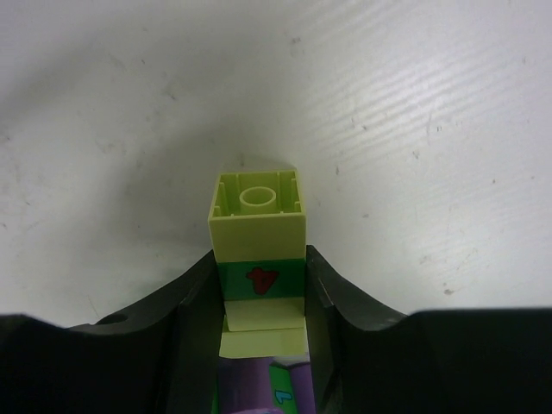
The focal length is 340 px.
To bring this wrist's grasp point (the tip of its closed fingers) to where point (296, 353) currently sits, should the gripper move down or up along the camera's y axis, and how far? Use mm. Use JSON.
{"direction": "down", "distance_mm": 45}

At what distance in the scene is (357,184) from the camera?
14.5 cm

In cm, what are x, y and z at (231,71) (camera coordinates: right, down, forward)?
(-1.6, -4.7, 11.6)

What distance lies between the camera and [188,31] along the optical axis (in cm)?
10.9

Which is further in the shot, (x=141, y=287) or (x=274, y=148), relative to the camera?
(x=141, y=287)

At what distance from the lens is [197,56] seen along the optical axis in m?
0.113

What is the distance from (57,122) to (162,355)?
0.329 feet

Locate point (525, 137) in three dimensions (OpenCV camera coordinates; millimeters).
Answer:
(102, -30, 138)

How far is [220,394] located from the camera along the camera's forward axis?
164mm

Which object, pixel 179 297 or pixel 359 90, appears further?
pixel 359 90

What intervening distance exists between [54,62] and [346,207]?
0.121 meters

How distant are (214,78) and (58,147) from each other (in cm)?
6.5

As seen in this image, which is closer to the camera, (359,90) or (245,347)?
(359,90)

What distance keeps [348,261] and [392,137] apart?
0.066 metres

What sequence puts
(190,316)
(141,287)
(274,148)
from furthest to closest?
(141,287)
(274,148)
(190,316)

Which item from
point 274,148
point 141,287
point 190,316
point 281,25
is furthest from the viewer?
point 141,287

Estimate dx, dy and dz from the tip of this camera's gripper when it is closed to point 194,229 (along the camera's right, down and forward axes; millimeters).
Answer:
(-32, -10, 4)

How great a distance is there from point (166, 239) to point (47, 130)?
0.062 m

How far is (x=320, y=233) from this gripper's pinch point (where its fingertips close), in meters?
0.028

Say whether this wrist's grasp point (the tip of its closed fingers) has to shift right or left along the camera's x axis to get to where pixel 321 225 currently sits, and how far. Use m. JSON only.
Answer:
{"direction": "right", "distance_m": 0.025}

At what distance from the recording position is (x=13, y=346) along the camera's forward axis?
3.4 cm

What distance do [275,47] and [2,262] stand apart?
155 millimetres

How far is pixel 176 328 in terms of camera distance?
74 mm

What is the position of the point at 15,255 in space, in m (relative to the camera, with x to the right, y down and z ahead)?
(-0.120, 0.021, 0.154)

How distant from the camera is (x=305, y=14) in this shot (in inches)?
4.26

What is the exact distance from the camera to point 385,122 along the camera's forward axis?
13.0cm

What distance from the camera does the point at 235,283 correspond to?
0.127m
